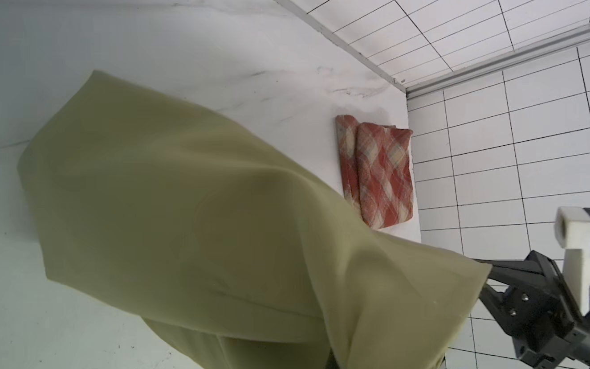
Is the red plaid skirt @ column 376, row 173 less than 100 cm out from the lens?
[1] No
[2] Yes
2
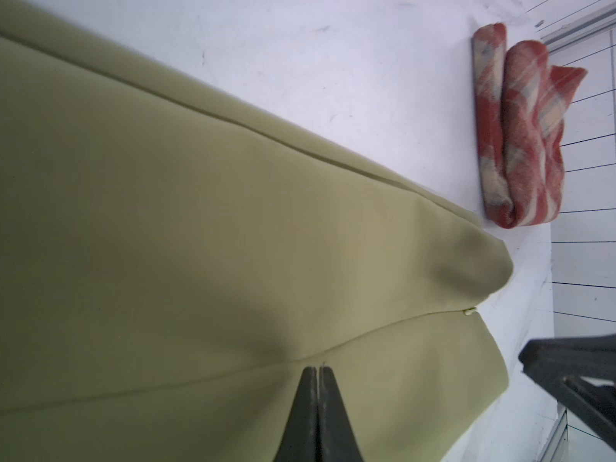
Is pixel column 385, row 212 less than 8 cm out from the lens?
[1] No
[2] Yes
1
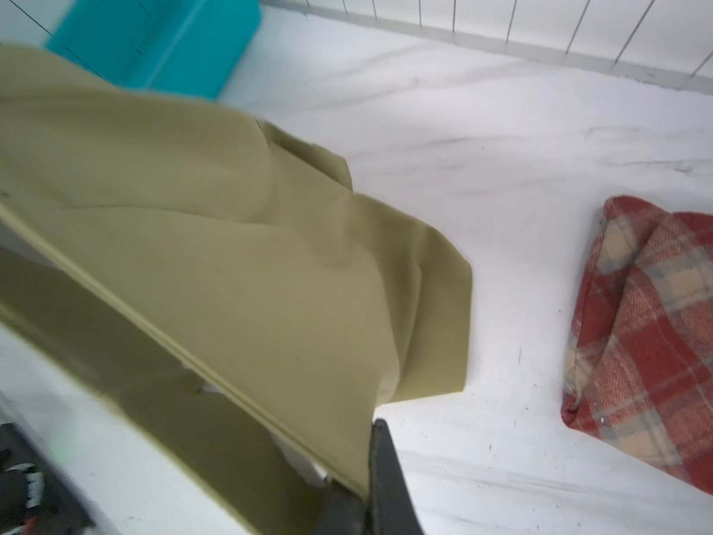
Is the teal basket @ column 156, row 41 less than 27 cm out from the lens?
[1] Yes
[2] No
2
